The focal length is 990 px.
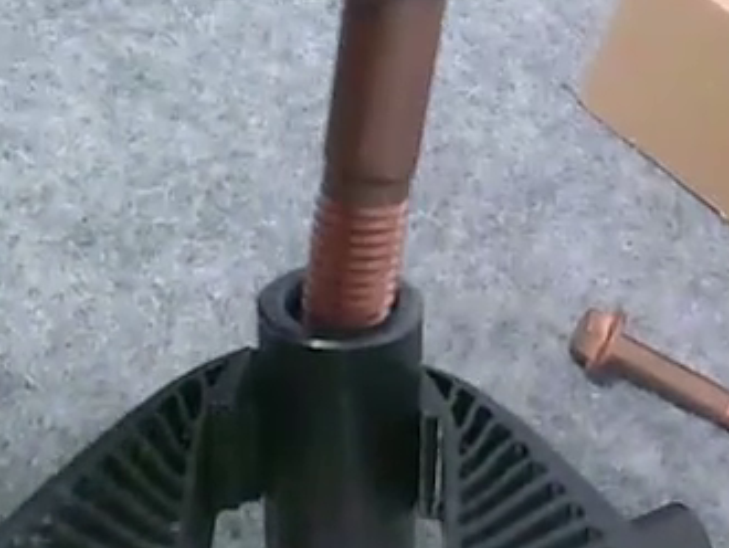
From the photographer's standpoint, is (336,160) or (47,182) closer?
(336,160)

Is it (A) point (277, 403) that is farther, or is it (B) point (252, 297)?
(B) point (252, 297)

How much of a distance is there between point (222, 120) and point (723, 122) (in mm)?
161

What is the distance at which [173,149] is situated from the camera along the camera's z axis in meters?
0.309

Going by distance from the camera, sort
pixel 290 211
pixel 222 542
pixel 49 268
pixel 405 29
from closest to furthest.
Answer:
pixel 405 29, pixel 222 542, pixel 49 268, pixel 290 211

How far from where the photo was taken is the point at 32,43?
32.3cm

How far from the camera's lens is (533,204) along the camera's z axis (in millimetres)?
321

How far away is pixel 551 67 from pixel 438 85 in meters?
0.047

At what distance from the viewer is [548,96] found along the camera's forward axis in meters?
0.353

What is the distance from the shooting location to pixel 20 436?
250 mm

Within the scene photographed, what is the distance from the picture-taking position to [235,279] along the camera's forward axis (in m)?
0.286

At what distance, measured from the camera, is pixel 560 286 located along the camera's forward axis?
304 mm

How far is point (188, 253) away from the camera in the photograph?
288 mm

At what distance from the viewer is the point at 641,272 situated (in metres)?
0.313

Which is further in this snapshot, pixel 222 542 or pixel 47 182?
pixel 47 182

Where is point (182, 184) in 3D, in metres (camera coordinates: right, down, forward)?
(-0.055, -0.027, 0.301)

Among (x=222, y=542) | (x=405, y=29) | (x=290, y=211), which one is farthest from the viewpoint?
(x=290, y=211)

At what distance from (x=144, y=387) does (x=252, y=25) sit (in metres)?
0.144

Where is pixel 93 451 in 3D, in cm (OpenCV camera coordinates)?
(-2.8, 1.8, 10.5)

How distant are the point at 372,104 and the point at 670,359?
0.670 feet

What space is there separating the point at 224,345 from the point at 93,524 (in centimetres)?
17.8

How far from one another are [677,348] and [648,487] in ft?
0.158

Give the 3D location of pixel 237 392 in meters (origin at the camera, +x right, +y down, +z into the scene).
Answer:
(-0.015, 0.014, 0.118)
